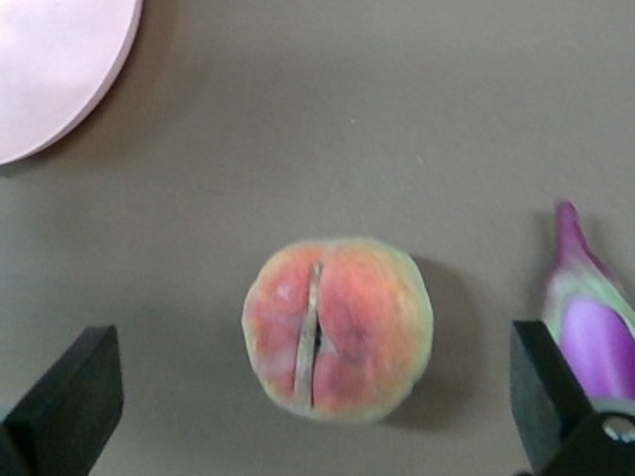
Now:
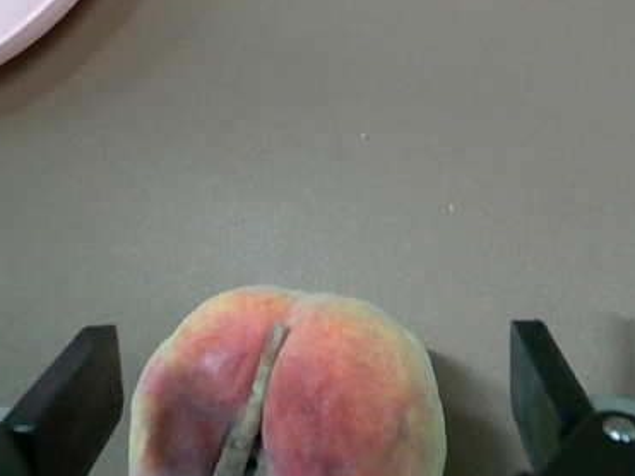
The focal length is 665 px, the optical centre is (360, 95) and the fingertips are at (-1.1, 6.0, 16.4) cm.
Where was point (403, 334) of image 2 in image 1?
[392, 253]
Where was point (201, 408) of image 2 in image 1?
[282, 318]
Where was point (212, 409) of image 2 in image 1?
[288, 317]
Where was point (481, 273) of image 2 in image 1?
[444, 199]
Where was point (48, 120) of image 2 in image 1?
[130, 150]
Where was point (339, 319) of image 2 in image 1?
[350, 253]
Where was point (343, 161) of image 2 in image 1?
[342, 141]
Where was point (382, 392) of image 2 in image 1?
[381, 289]
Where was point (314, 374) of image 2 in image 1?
[341, 287]
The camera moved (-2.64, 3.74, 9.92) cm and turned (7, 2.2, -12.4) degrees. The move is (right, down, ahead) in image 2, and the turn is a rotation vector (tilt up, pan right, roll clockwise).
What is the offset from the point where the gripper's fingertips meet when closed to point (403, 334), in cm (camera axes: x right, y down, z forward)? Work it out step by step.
In image 1: (392, 253)
Lens distortion: small
Without the rotation = (392, 253) rotated by (-7, -2.2, 12.4) degrees = (322, 342)
Parallax in x = 322 − 403 = -81 px
Pixels from centre = 322 − 360 = -38 px
Depth = (focal length × move right − pixels from centre × move ahead) / parallax = (665 × (-2.64) − (-38) × 9.92) / (-81) = (-1755.6 − (-376.96)) / (-81) = -1378.64 / (-81) = 17.0 cm
Right of the camera = (x − centre x) × depth / focal length = (403 − 360) × 17.0 / 665 = 1.1 cm
Down from the camera = (y − centre y) × depth / focal length = (334 − 95) × 17.0 / 665 = 6.1 cm
From the fingertips = (right, down, depth) − fingertips = (1.1, 6.1, 17.0) − (-1.1, 6.0, 16.4) = (2.2, 0.1, 0.6) cm
Is that point where the fingertips would close? maybe
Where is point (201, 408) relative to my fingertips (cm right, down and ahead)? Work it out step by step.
In image 1: (282, 318)
Lens distortion: small, but the point shifts too little to triangulate reliably
Estimated depth ≈ 15.7 cm
Right of the camera = (x − centre x) × depth / focal length = (201 − 360) × 15.7 / 665 = -3.8 cm
Down from the camera = (y − centre y) × depth / focal length = (408 − 95) × 15.7 / 665 = 7.4 cm
From the fingertips = (right, down, depth) − fingertips = (-3.8, 7.4, 15.7) − (-1.1, 6.0, 16.4) = (-2.7, 1.4, -0.7) cm
Is that point where the fingertips would close? maybe
